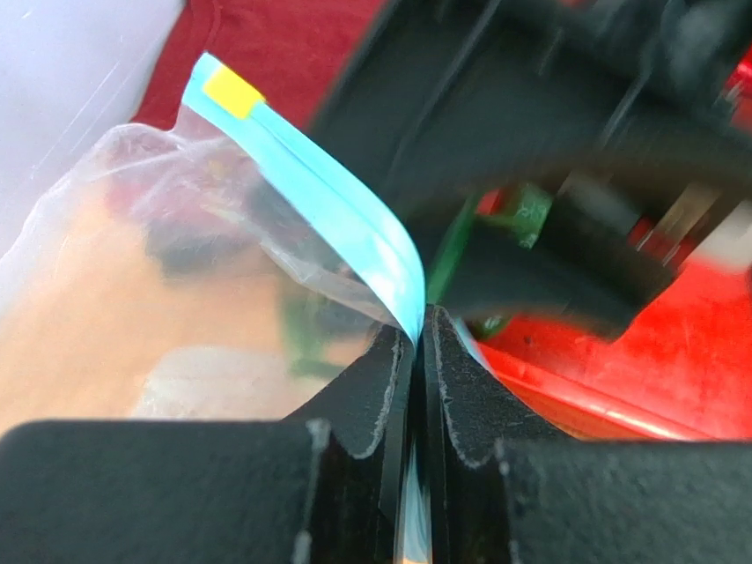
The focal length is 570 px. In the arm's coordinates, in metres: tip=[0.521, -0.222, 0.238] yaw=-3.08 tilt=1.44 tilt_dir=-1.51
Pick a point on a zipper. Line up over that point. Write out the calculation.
Zipper: pixel (341, 208)
Going straight down, the gripper lands at: (419, 324)
Offset right in the image ≈ -0.019 m
Offset up in the image ≈ 0.013 m
Image right, in the arm's axes = (cos(yaw), sin(yaw)) = (cos(-3.08), sin(-3.08)) = (-0.998, -0.062)
Image up, in the arm's axes = (-sin(yaw), cos(yaw)) = (0.062, -0.998)
Move = offset right * image right + offset up * image up = -0.019 * (-0.998, -0.062) + 0.013 * (0.062, -0.998) = (0.020, -0.012) m
Target = tip + move = (0.521, -0.222) + (0.020, -0.012) = (0.541, -0.234) m
Length of the move = sqrt(0.020^2 + (-0.012)^2) = 0.023 m
Lined up before the move (within 0.02 m)? 0.023 >= 0.02, so no
